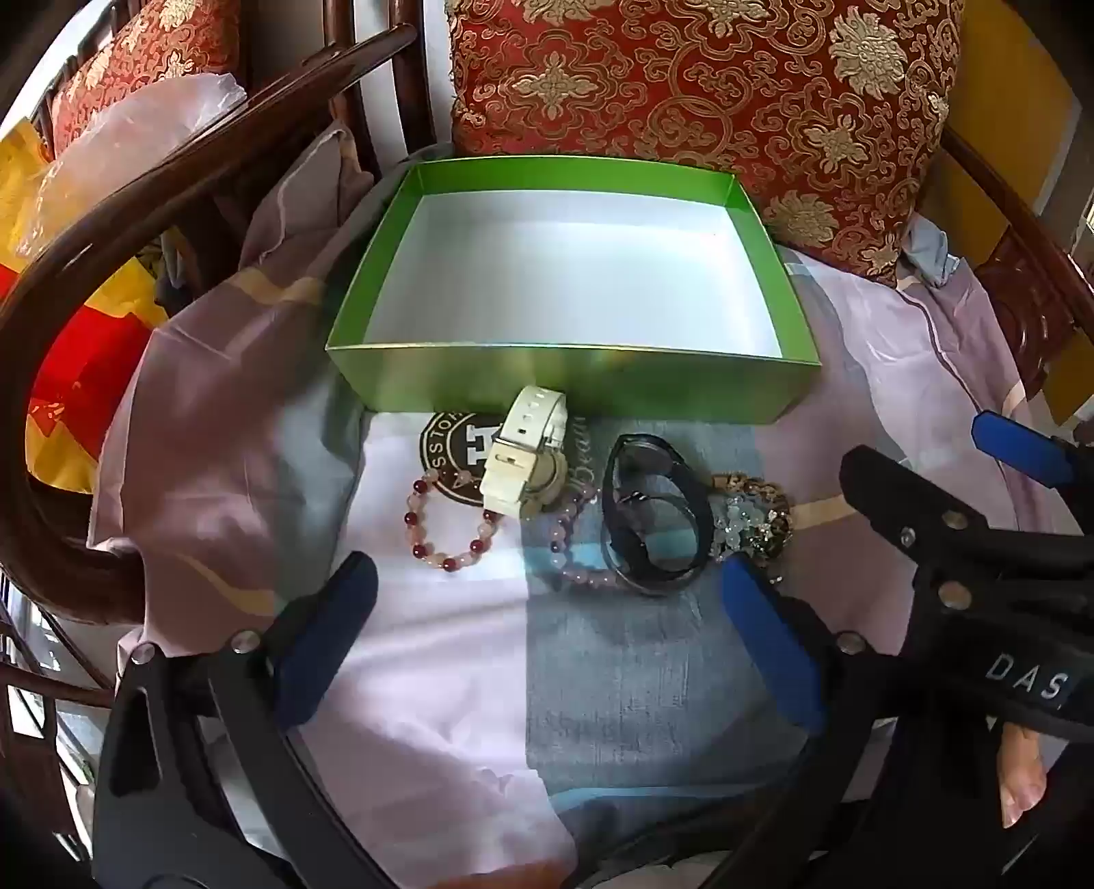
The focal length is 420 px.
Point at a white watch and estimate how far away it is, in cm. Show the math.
Position in the image: (526, 459)
Opposite edges: (514, 518), (546, 388)
Apparent size = sqrt((546 - 514)^2 + (518 - 388)^2) = 134 px
Actual size: about 6.5 cm
Distance from the camera = focal length * actual size / apparent size = 420 * 6.5 / 134 = 20.4 cm
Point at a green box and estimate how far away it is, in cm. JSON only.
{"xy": [576, 390], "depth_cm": 23.6}
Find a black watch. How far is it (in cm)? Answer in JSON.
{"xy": [651, 520], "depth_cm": 23.3}
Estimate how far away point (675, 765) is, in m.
0.161
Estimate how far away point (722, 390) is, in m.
0.226
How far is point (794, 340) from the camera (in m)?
0.223
